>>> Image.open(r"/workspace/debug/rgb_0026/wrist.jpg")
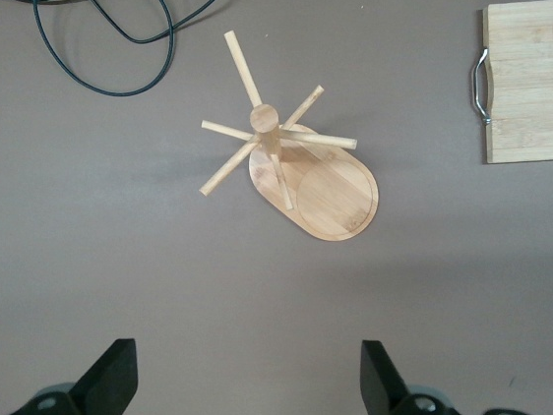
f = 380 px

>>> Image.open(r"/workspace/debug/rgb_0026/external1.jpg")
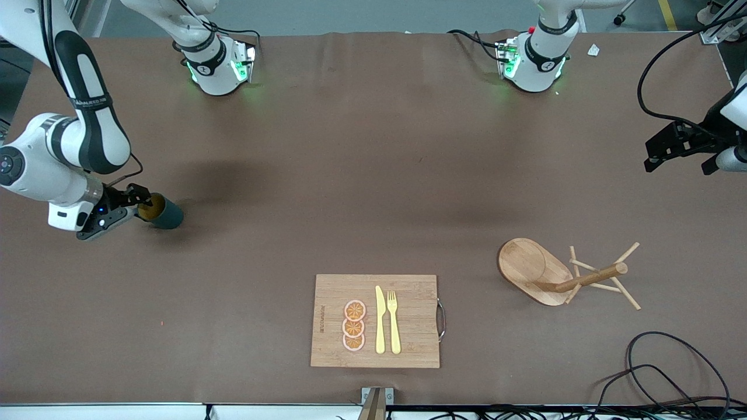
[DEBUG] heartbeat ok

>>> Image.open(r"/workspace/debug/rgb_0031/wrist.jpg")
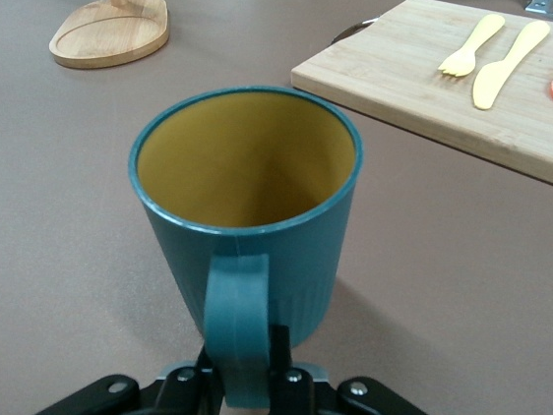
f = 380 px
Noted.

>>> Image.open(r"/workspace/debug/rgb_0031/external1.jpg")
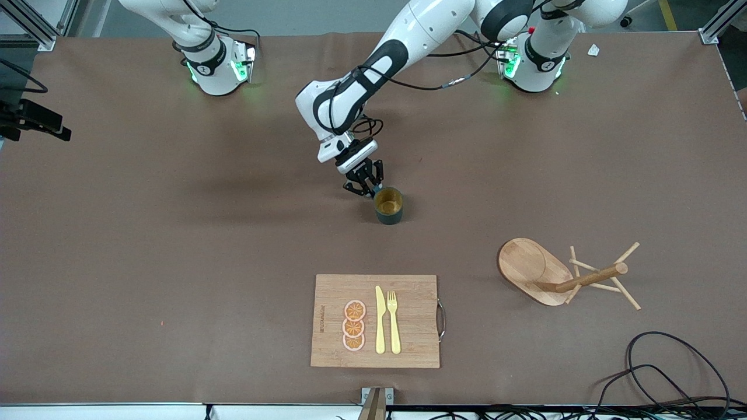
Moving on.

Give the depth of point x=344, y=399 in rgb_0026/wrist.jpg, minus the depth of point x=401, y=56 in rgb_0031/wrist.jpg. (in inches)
10.3 inches
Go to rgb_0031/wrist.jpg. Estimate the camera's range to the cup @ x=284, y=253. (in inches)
4.5 inches
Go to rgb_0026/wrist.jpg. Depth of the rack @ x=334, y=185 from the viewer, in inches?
23.7 inches
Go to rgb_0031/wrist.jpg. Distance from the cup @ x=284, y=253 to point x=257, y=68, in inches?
12.7 inches
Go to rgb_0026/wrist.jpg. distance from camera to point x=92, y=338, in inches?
24.7 inches
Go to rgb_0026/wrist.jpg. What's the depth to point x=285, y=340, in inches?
24.5 inches
